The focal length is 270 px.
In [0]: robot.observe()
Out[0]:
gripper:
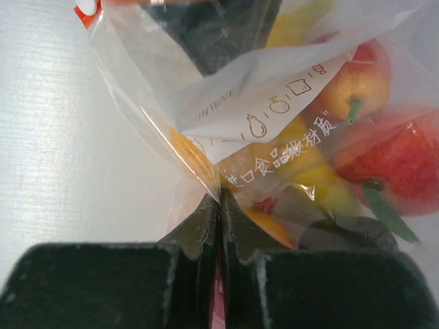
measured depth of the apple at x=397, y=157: 14.5 centimeters.
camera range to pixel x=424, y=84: 20.3 centimeters.
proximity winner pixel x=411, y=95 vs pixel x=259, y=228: Pixel x=259, y=228.
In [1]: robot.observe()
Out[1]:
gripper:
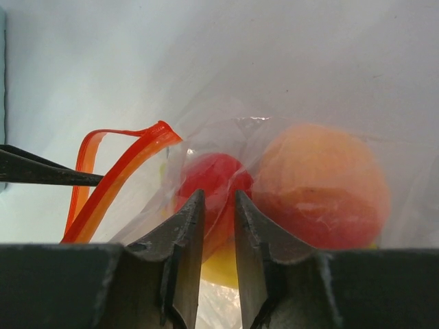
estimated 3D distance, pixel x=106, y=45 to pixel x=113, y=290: 28.5 centimeters.
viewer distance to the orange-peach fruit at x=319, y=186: 15.8 centimeters.
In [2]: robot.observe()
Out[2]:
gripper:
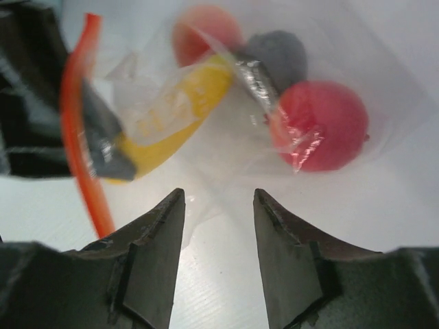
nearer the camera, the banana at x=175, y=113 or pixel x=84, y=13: The banana at x=175, y=113.
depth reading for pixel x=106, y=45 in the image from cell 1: 26.3 centimeters.
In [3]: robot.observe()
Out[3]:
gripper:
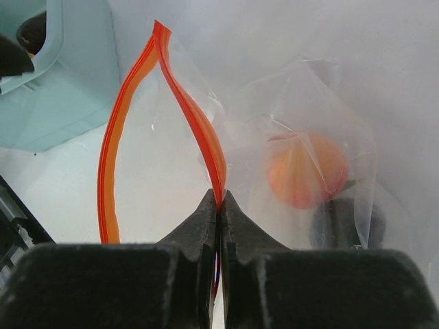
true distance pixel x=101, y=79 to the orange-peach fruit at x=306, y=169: 27.5 centimeters.
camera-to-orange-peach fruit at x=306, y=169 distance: 28.5 centimeters.
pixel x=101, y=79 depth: 34.0 centimeters.
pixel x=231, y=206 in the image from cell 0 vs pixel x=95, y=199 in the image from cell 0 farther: Pixel x=95, y=199 in the image from cell 0.
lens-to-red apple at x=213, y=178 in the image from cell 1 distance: 16.6 centimeters.
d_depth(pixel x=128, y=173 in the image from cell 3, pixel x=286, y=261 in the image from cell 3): 32.2 centimeters.
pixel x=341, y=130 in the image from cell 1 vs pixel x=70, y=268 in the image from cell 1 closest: Pixel x=70, y=268 in the image from cell 1.
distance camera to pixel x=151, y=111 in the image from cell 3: 37.6 centimeters.
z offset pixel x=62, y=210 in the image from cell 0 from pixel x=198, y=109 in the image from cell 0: 8.2 centimeters.
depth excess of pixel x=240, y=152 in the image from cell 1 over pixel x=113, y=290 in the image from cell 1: 15.9 centimeters.
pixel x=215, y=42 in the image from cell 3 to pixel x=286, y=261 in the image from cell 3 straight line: 39.4 centimeters.
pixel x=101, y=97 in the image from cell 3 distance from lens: 34.0 centimeters.
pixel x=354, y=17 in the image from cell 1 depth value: 16.9 centimeters.
